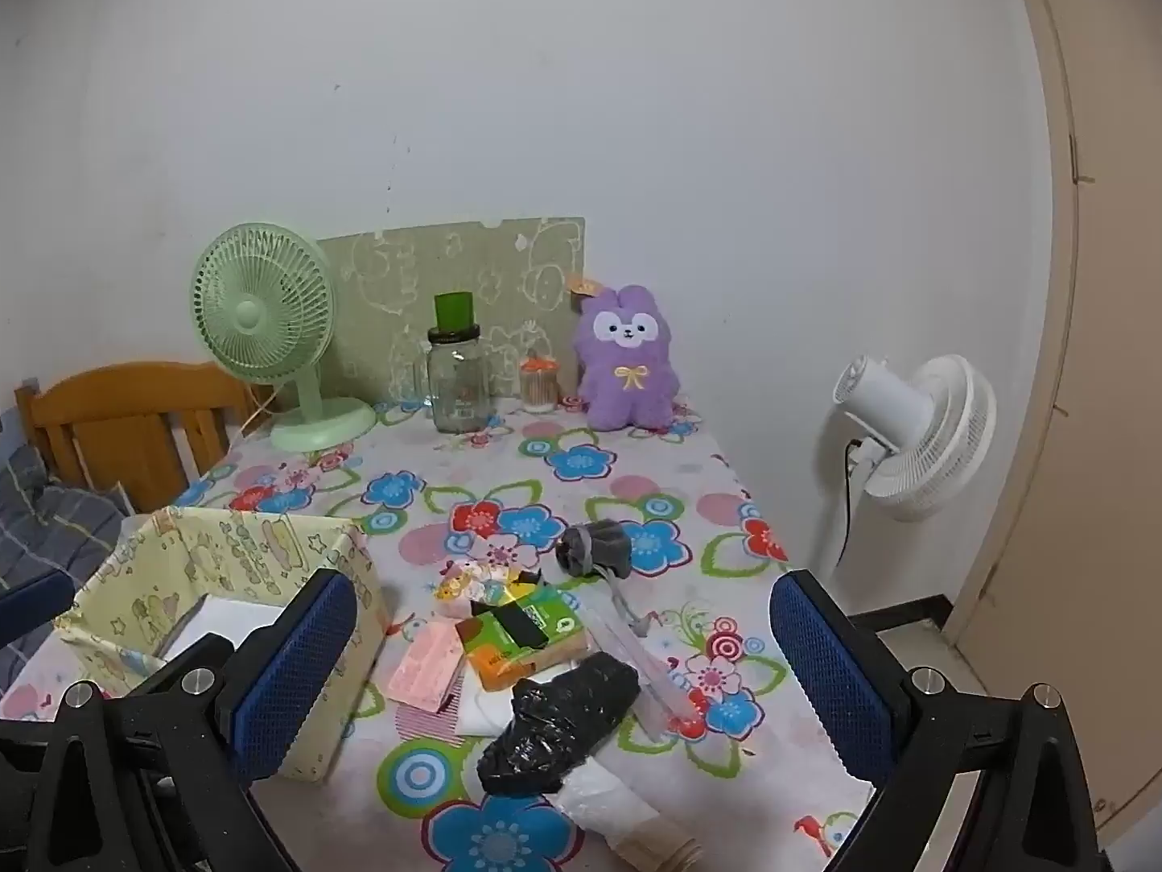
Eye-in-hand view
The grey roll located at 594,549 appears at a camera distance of 38.5 cm.
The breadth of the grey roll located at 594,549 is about 6.1 cm.
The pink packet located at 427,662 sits 30.2 cm from the camera.
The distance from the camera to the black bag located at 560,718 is 22.4 cm.
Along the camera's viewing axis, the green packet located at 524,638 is 28.3 cm out.
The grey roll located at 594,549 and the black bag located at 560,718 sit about 17.2 cm from each other.
